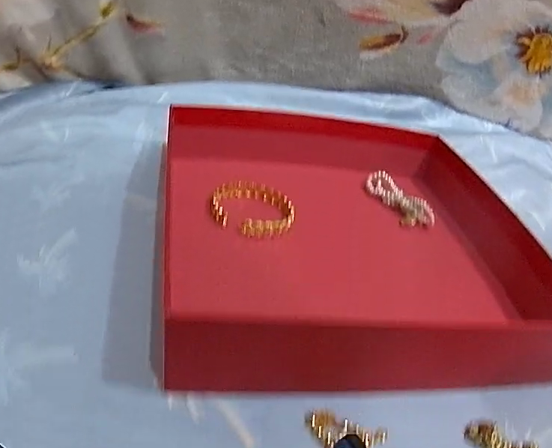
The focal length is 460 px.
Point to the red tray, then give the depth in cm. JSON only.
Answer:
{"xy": [377, 352], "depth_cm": 18.9}

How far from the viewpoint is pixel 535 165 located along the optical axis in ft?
1.581

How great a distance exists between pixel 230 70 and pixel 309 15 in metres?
0.112

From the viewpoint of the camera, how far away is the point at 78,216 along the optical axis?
29.3 cm

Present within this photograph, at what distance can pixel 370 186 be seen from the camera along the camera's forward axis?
383 millimetres

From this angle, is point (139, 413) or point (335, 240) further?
point (335, 240)

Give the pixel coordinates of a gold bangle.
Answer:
[253,207]

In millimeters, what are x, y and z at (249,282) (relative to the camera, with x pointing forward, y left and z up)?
(262, 15, -33)

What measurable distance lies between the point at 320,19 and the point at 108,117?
9.86 inches

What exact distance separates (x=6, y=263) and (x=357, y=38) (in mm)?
421

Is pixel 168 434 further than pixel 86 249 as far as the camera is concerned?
No

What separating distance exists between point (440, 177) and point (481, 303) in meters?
0.144

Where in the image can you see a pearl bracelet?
(399, 198)

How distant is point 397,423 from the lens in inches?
7.71

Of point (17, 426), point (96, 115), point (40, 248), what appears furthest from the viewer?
point (96, 115)

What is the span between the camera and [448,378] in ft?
0.692

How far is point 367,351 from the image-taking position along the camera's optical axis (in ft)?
0.615

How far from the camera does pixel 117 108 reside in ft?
1.347

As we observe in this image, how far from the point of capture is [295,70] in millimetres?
514

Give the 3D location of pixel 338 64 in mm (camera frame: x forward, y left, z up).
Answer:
(507, -77, 183)
